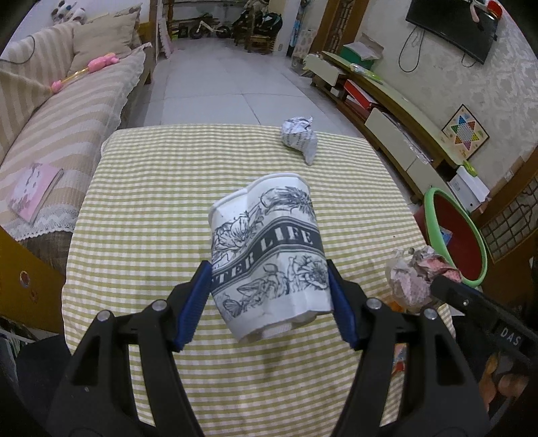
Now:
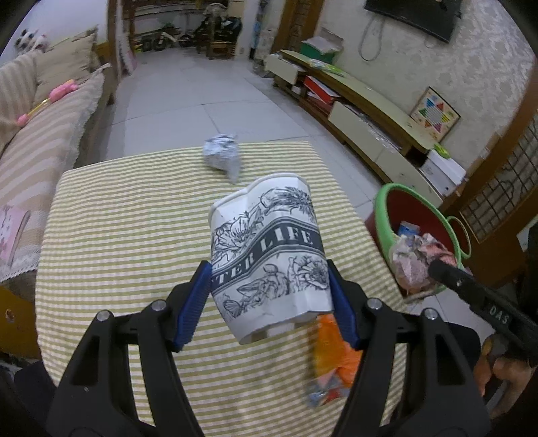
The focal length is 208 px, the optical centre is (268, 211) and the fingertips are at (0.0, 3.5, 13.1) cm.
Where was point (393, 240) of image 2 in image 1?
[440, 240]
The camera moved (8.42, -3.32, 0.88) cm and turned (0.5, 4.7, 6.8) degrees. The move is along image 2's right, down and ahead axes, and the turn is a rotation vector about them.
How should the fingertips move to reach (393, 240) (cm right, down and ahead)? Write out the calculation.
Same point in image 1: (440, 240)
Lens distortion: too large to triangulate
Depth by eye ~ 27.8 cm
Right of the camera ~ 19.5 cm
Down from the camera ~ 4.5 cm
Offset = (right, down, depth) - fingertips = (19.5, 4.5, 27.8) - (0.0, 3.5, 13.1) = (19.5, 1.0, 14.7) cm
Between the fingers? no
